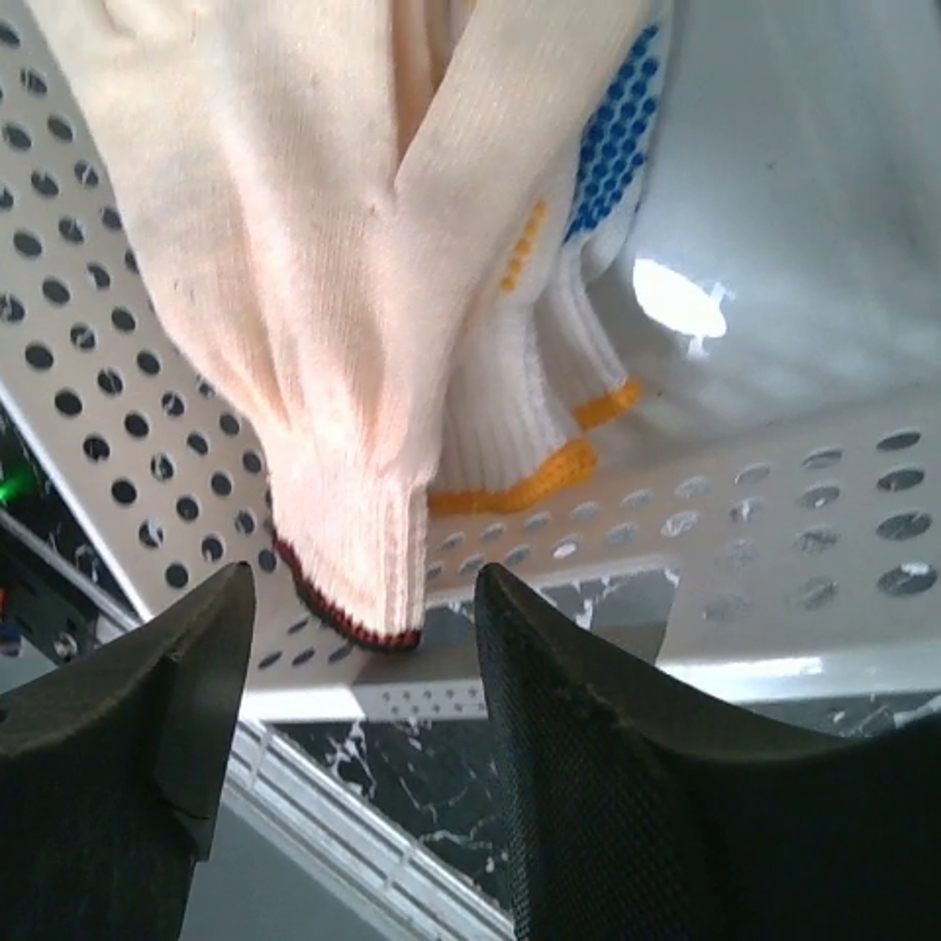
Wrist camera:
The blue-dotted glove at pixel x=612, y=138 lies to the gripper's right.
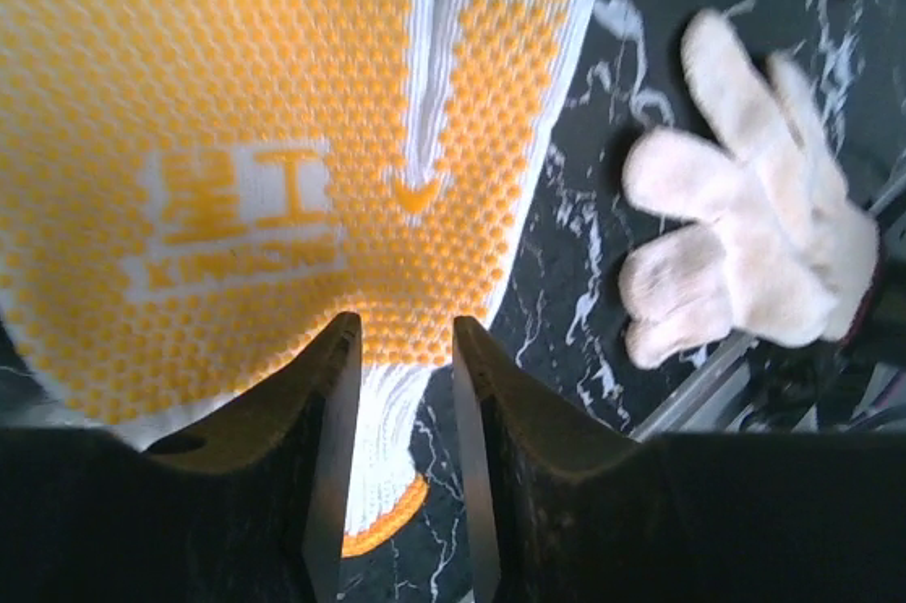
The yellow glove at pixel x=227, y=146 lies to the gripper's left.
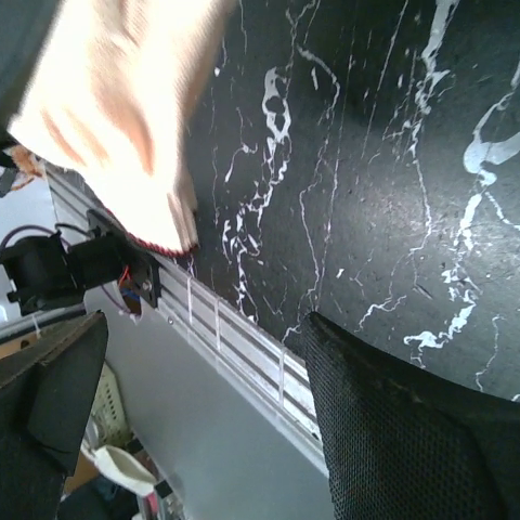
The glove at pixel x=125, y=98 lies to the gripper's left.
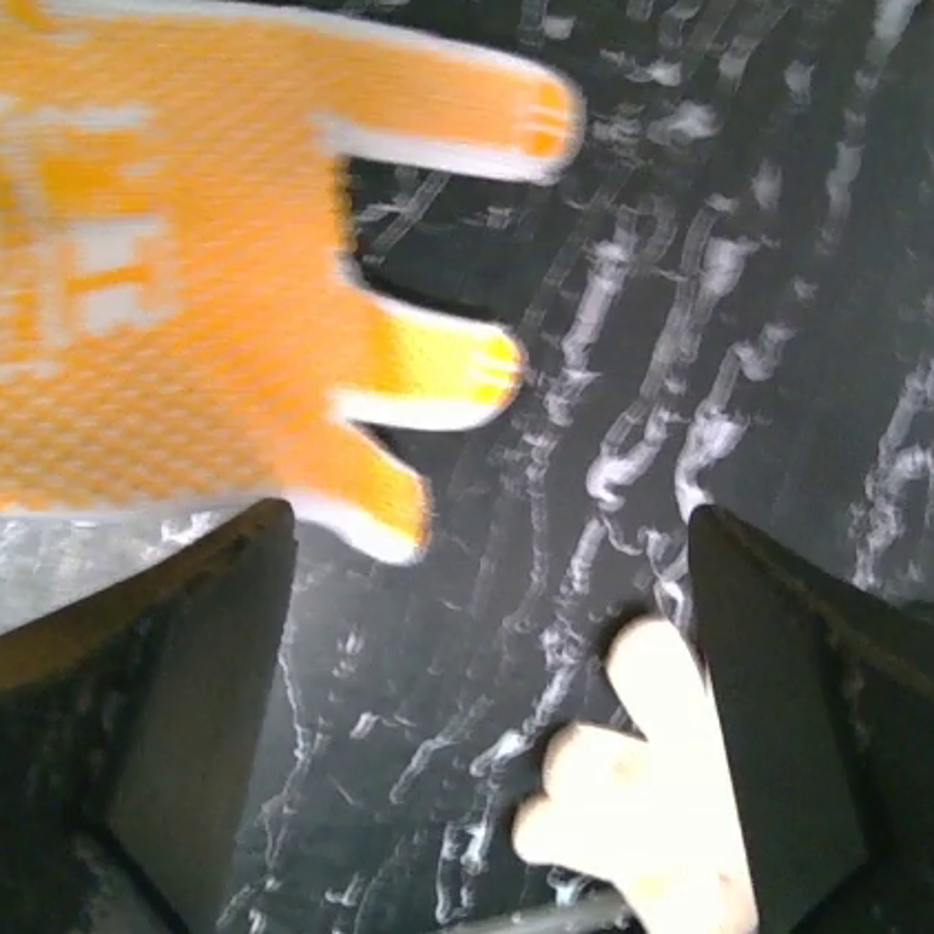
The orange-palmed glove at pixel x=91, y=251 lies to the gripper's left.
